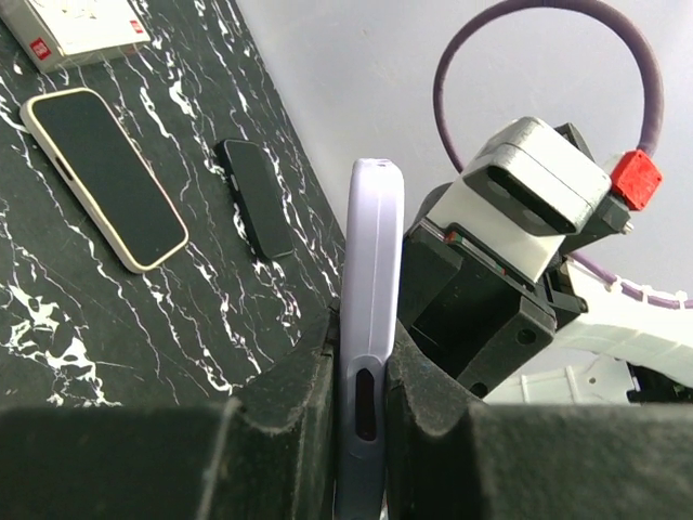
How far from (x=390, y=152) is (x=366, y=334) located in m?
0.67

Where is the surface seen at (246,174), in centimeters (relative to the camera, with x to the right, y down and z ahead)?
(-11.8, -10.1, 56.4)

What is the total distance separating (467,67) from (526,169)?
1.852 feet

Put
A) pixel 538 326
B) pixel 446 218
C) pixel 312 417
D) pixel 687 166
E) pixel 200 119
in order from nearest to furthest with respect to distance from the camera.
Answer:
pixel 312 417 < pixel 538 326 < pixel 446 218 < pixel 200 119 < pixel 687 166

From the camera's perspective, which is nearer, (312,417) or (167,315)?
(312,417)

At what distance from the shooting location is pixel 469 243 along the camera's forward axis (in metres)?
0.20

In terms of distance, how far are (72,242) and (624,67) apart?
26.20 inches

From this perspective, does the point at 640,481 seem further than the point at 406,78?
No

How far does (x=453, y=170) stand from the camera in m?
0.72

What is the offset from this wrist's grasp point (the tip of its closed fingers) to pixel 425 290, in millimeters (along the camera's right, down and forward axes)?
(29, -6, 47)

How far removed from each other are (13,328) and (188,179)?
9.11 inches

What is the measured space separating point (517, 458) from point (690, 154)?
749 mm

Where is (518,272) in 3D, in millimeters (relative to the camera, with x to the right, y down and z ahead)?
(77, 6, 206)

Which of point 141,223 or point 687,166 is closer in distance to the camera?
point 141,223

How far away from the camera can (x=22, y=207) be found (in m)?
0.33

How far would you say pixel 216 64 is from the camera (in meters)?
0.60

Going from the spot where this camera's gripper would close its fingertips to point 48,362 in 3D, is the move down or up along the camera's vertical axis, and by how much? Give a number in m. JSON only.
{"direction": "down", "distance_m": 0.048}

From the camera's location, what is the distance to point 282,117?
2.343 ft

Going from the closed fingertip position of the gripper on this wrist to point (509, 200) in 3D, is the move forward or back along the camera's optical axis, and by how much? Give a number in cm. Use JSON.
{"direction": "forward", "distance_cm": 3.6}

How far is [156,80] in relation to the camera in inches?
19.35

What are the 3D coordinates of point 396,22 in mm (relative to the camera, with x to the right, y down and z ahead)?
(73, -342, 671)

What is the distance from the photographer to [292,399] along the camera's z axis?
0.08 metres

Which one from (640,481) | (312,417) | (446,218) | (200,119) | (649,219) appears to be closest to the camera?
(640,481)

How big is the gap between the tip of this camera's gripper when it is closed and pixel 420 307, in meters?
0.06

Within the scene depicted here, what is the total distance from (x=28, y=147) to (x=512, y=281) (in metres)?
0.35

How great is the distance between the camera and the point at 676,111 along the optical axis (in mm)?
594

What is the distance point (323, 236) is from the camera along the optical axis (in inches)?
28.15
